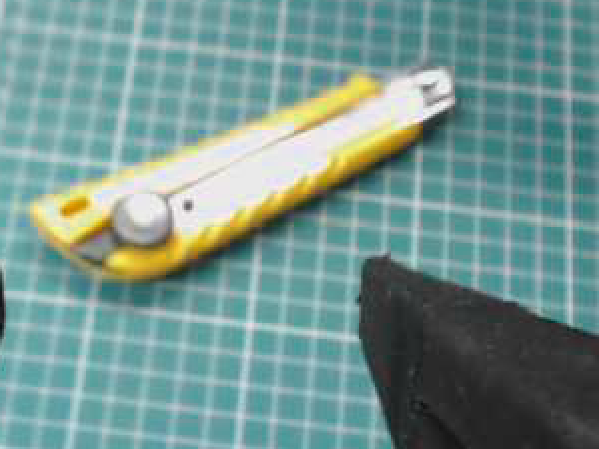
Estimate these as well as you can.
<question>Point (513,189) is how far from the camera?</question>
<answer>around 42.3 centimetres</answer>
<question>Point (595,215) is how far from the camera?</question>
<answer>around 42.3 centimetres</answer>
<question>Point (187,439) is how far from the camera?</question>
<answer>around 37.4 centimetres</answer>
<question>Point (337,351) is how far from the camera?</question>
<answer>around 39.2 centimetres</answer>
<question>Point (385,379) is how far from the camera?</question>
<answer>around 14.5 centimetres</answer>
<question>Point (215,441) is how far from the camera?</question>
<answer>around 37.5 centimetres</answer>
